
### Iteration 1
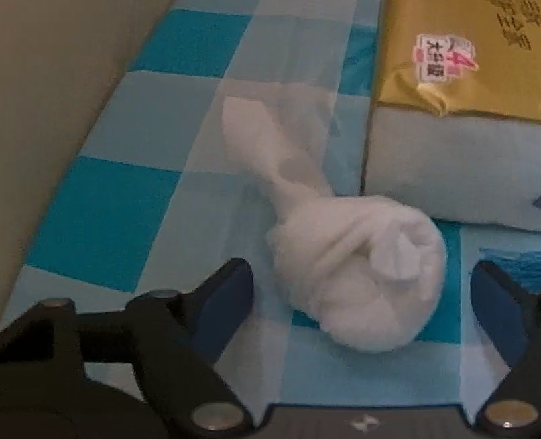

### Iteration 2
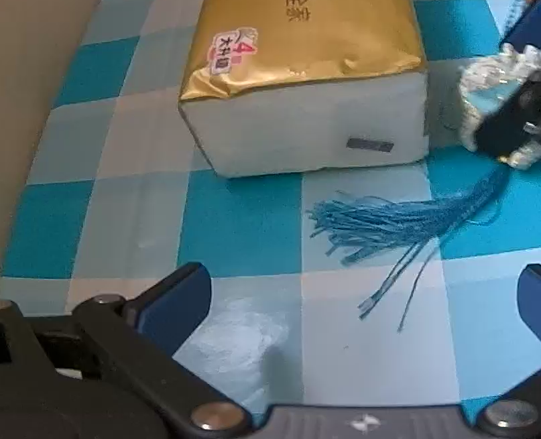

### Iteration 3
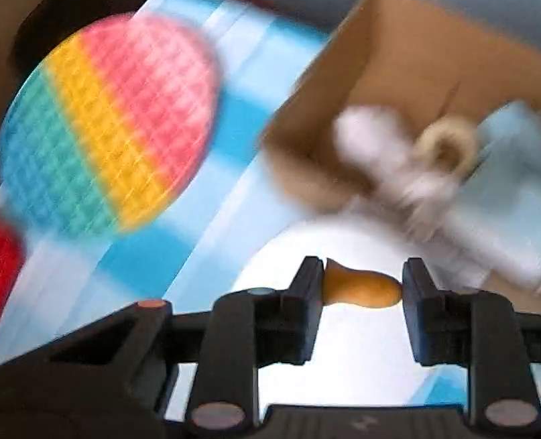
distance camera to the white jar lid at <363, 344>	214 mm.
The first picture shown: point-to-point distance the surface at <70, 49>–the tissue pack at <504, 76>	171 mm.
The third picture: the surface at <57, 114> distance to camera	379 mm.
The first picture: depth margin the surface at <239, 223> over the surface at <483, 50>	44 mm.
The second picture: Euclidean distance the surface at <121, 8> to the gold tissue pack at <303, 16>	206 mm.
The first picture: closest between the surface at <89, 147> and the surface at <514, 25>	The surface at <514, 25>.
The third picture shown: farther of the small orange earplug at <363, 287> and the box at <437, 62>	The box.
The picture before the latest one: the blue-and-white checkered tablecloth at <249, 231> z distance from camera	219 mm.
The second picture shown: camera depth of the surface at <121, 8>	336 mm.
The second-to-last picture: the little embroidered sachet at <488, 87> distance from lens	190 mm.
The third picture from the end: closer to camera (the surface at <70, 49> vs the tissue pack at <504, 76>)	The tissue pack at <504, 76>.
